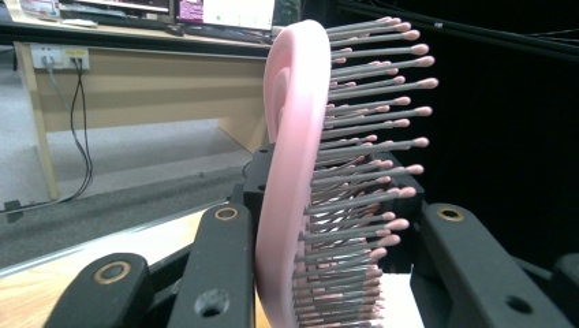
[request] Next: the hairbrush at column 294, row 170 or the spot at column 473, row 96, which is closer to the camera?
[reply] the hairbrush at column 294, row 170
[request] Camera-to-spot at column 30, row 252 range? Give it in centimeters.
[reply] 111.5 centimetres
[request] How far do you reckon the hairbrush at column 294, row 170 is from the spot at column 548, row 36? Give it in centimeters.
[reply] 117.1 centimetres
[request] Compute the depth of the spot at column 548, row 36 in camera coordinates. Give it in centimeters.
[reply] 87.0 centimetres
